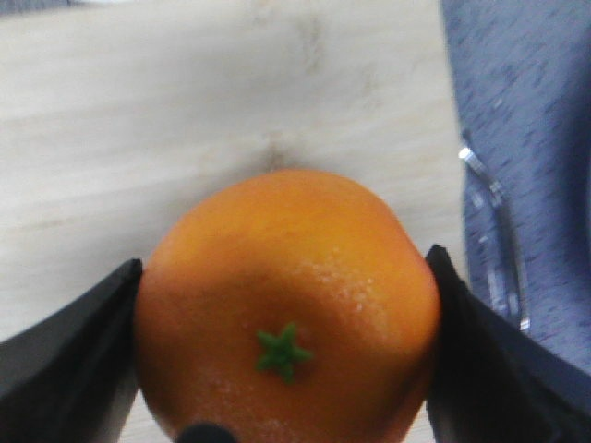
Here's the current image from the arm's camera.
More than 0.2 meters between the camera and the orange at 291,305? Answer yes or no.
No
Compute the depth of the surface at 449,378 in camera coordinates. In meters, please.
0.098 meters
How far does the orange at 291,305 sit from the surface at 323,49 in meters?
0.116 meters
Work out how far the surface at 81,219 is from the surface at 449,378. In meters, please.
0.129 meters
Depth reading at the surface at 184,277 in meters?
0.091 meters
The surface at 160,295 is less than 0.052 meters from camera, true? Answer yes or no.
No
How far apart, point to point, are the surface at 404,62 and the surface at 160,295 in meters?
0.128 meters
